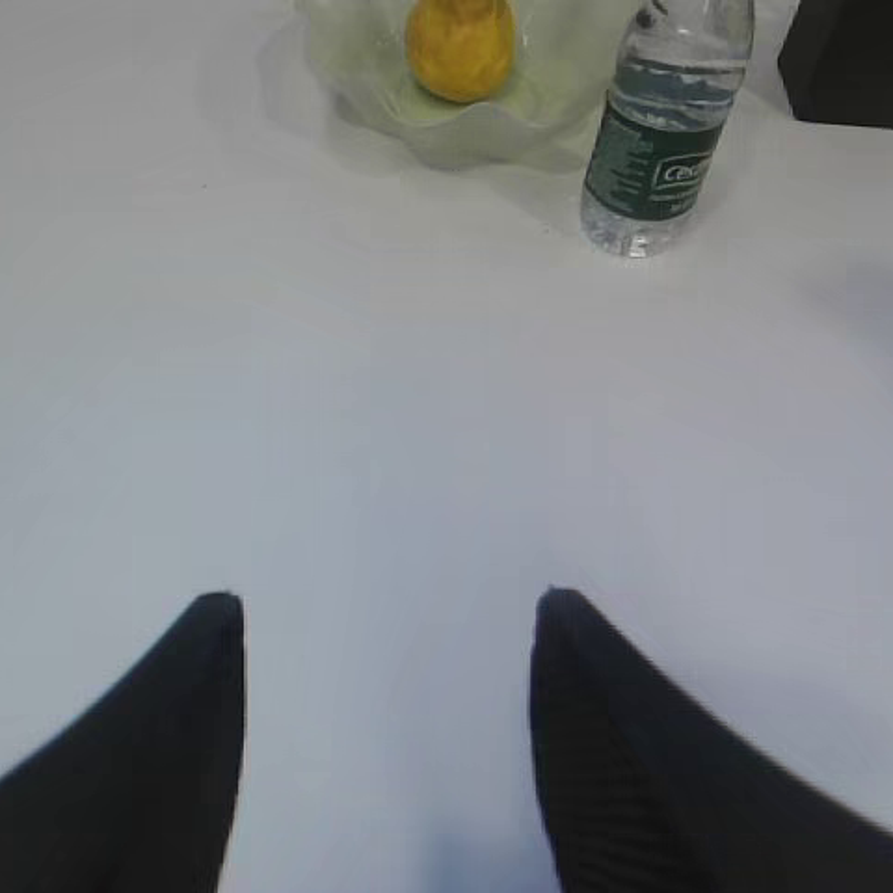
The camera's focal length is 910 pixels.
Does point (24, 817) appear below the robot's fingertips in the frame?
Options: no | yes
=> yes
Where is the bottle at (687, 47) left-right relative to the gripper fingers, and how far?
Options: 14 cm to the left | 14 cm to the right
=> 14 cm to the right
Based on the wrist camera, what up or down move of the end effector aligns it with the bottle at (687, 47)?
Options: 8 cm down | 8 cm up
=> 8 cm up
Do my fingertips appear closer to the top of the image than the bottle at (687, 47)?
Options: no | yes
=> no
